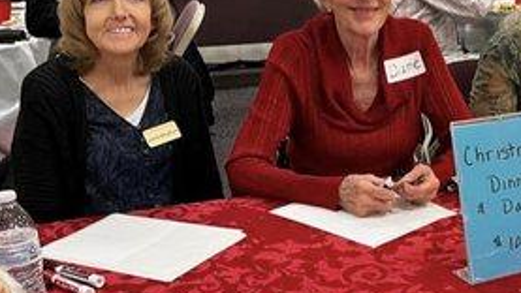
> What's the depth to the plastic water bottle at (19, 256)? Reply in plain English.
In this image, the depth of the plastic water bottle at (19, 256) is roughly 132.0 cm.
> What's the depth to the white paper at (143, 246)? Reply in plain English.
In this image, the depth of the white paper at (143, 246) is roughly 150.1 cm.
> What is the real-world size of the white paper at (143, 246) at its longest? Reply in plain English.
End to end, the white paper at (143, 246) spans about 30.4 cm.
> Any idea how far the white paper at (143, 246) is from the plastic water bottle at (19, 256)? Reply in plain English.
The Euclidean distance from the white paper at (143, 246) to the plastic water bottle at (19, 256) measures 22.0 cm.
